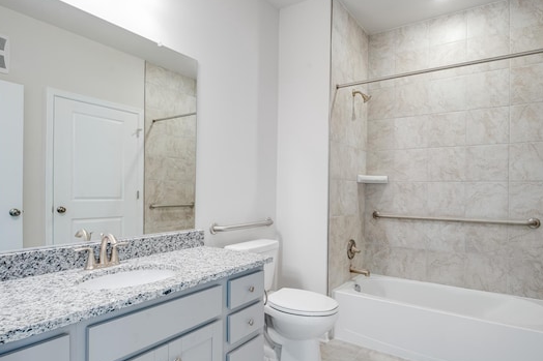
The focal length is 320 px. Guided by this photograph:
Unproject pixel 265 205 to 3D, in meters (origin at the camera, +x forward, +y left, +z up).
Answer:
(2.55, 0.04, -0.20)

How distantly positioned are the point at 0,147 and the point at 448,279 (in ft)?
9.88

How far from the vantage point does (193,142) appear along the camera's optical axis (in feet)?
6.49

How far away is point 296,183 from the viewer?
2.57m

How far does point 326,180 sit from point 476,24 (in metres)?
1.82

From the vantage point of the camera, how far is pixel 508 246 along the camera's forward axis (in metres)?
2.37

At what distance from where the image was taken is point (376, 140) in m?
3.01

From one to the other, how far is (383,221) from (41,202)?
2566 millimetres

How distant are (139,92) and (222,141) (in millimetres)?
608

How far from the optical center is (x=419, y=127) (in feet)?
9.14

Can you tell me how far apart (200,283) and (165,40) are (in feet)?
4.43

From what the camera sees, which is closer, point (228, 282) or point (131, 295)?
point (131, 295)

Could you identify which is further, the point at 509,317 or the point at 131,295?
the point at 509,317

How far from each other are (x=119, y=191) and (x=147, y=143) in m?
0.30

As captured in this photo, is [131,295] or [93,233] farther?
[93,233]

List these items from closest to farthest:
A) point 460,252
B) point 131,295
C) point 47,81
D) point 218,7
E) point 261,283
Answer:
point 131,295 < point 47,81 < point 261,283 < point 218,7 < point 460,252

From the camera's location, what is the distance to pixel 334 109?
2508 mm

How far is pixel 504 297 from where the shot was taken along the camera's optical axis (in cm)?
230

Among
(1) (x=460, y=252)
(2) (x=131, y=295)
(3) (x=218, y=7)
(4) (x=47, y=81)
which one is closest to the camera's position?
(2) (x=131, y=295)

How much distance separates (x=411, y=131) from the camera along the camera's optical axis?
9.26 ft

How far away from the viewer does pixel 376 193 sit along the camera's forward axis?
2.99 metres

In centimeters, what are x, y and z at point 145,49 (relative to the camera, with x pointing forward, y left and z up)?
(175, 66, 69)

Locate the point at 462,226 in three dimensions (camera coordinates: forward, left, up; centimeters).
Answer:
(256, -160, -38)
